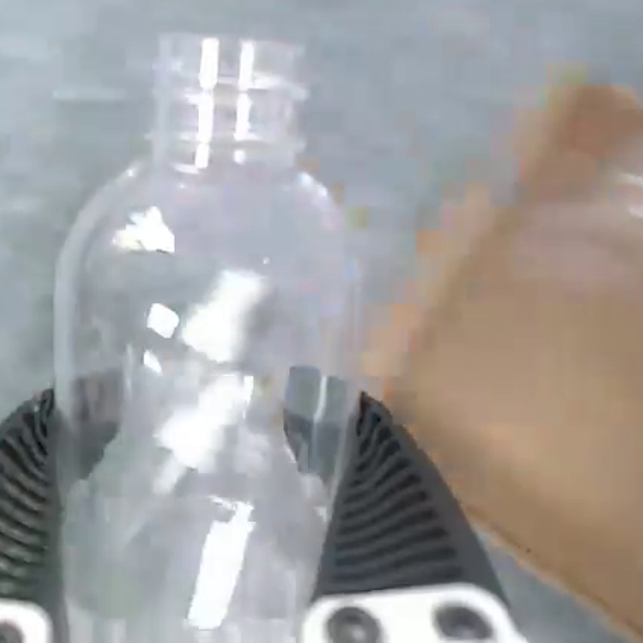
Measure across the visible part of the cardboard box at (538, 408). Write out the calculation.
True size: about 18.8 cm
Opposite edges: (538, 108), (538, 572)
Size in pixels = 572 - 108 = 464 px
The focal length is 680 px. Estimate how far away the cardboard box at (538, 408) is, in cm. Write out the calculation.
Depth = focal length * true size / size in pixels = 680 * 18.8 / 464 = 27.6 cm
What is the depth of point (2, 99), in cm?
29.9
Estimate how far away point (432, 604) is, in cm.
7.6
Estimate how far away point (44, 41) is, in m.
0.303
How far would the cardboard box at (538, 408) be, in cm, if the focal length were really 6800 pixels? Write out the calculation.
Depth = focal length * true size / size in pixels = 6800 * 18.8 / 464 = 275.5 cm
